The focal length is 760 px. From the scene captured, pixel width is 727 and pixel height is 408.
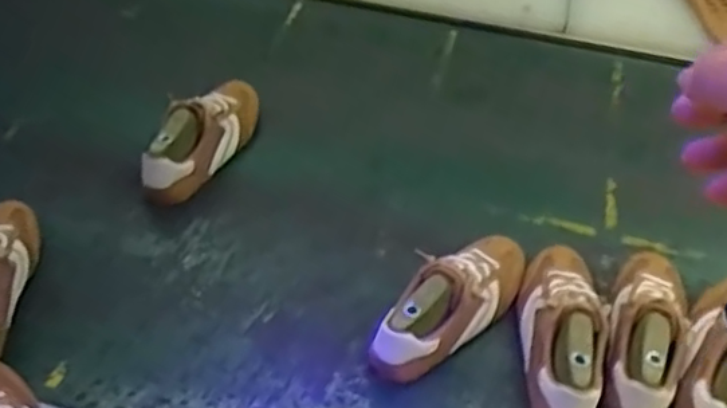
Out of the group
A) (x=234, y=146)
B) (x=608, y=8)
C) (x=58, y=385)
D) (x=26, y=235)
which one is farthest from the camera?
(x=608, y=8)

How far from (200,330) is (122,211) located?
0.242 m

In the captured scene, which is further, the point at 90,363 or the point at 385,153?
the point at 385,153

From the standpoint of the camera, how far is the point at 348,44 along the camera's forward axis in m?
1.197

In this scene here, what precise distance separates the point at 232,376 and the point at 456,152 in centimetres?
46.6

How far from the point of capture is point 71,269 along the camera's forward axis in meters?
0.896

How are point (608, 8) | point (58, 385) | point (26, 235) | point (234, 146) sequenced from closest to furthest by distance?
1. point (58, 385)
2. point (26, 235)
3. point (234, 146)
4. point (608, 8)

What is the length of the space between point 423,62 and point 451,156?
20.6 cm

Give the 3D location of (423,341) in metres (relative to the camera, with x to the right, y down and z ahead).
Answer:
(0.060, 0.139, 0.766)

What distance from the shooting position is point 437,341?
0.779m

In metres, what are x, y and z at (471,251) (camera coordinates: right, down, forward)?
(0.123, 0.054, 0.868)

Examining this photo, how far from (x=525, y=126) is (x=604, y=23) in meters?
0.302

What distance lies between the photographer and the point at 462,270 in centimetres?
81.2

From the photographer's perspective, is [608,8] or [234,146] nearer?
[234,146]

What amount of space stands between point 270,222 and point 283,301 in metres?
0.121

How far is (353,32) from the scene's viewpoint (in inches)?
47.96

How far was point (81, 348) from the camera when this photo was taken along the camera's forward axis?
2.609 ft

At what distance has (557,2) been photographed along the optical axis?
4.210ft

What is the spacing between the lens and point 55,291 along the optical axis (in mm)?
868

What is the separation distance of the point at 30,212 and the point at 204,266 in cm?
22.8

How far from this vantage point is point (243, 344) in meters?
0.816

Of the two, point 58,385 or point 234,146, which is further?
point 234,146

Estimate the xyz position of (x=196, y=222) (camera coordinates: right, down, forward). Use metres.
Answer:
(-0.205, 0.022, 0.931)
